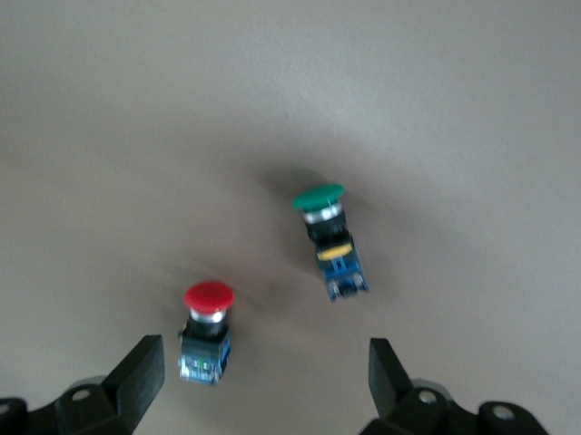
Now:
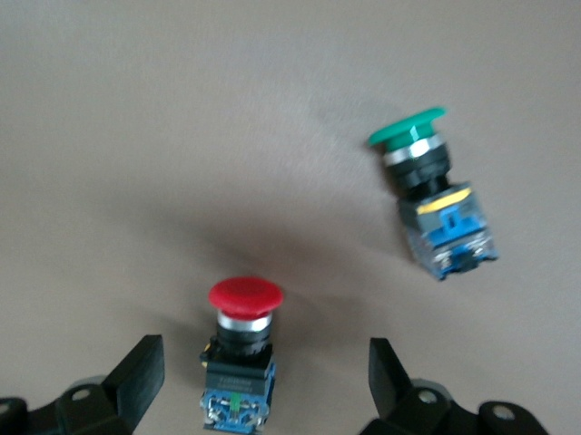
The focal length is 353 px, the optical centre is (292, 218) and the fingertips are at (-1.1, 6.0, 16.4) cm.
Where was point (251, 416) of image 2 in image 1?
[211, 373]
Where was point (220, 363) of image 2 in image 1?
[191, 339]
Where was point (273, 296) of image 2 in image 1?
[227, 298]
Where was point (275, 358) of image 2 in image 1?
[228, 335]
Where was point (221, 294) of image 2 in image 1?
[191, 296]
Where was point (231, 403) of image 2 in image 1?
[198, 364]
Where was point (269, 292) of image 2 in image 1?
[224, 295]
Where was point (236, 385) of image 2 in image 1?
[201, 353]
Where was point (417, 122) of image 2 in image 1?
[326, 197]
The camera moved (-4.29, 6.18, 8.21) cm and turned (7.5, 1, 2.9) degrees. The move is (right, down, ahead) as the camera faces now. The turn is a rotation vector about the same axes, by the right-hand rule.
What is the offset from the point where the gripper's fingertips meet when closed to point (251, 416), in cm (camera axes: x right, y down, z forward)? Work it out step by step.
In image 1: (211, 373)
Lens distortion: small
Corrected for the turn = (211, 373) rotated by (-7.5, -1, -2.9) degrees = (208, 437)
Shift in x = 208 - 251 = -43 px
Pixels from centre = 208 - 292 = -84 px
Depth = (focal length · move right - pixels from centre · move ahead) / shift = (353 · (-4.29) - (-84) · 8.21) / (-43) = (-1514.37 - (-689.64)) / (-43) = -824.73 / (-43) = 19.2 cm
Right of the camera = (x - centre x) · depth / focal length = (251 - 292) · 19.2 / 353 = -2.2 cm
Down from the camera = (y - centre y) · depth / focal length = (416 - 218) · 19.2 / 353 = 10.8 cm
Offset = (right, down, depth) - fingertips = (-2.2, 10.8, 19.2) - (-1.1, 6.0, 16.4) = (-1.1, 4.8, 2.8) cm
Between the fingers? no
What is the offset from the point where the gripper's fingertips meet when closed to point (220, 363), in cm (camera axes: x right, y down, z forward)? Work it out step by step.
In image 1: (191, 339)
Lens distortion: small
Corrected for the turn = (191, 339) rotated by (-7.5, -1, -2.9) degrees = (186, 400)
Shift in y = 400 - 363 = 37 px
Pixels from centre = 400 - 218 = 182 px
Depth = (focal length · move down - pixels from centre · move ahead) / shift = (353 · 6.18 - 182 · 8.21) / 37 = (2181.54 - 1494.22) / 37 = 687.32 / 37 = 18.6 cm
Right of the camera = (x - centre x) · depth / focal length = (220 - 292) · 18.6 / 353 = -3.8 cm
Down from the camera = (y - centre y) · depth / focal length = (363 - 218) · 18.6 / 353 = 7.6 cm
Offset = (right, down, depth) - fingertips = (-3.8, 7.6, 18.6) - (-1.1, 6.0, 16.4) = (-2.7, 1.6, 2.2) cm
Between the fingers? no
